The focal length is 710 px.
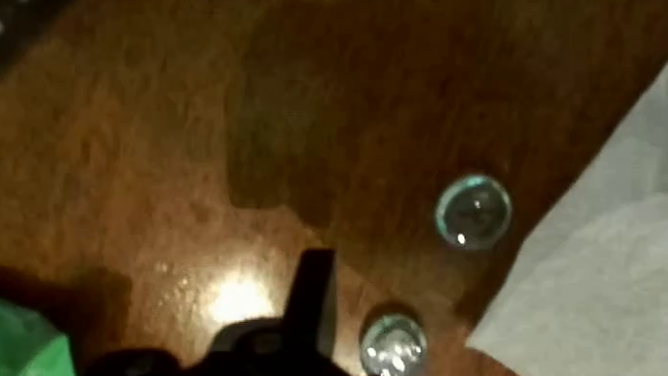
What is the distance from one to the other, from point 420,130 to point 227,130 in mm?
48

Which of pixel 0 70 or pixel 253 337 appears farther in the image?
pixel 0 70

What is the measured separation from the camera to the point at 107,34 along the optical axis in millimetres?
175

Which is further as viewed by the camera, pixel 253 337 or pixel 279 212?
pixel 279 212

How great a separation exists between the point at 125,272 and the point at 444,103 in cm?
9.3

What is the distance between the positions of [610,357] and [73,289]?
14.6 centimetres

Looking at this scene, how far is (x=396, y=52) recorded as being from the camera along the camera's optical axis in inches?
6.91

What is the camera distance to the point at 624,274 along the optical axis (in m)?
0.187

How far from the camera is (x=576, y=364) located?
0.633 ft

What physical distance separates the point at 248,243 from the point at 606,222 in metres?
0.095

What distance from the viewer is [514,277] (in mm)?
187

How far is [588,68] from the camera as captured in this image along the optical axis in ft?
0.578

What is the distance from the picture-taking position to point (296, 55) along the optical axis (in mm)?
176

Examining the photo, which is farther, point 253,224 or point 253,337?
point 253,224

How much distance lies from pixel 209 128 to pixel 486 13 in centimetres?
7.4

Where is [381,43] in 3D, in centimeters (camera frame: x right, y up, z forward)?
(1.2, 3.6, 17.5)

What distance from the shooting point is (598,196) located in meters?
0.182

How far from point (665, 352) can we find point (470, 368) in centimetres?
5.5

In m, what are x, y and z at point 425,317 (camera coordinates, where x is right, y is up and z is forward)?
(0.025, -0.035, 0.191)

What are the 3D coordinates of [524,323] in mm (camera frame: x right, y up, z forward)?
(52, -37, 190)

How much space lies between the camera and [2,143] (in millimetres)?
180
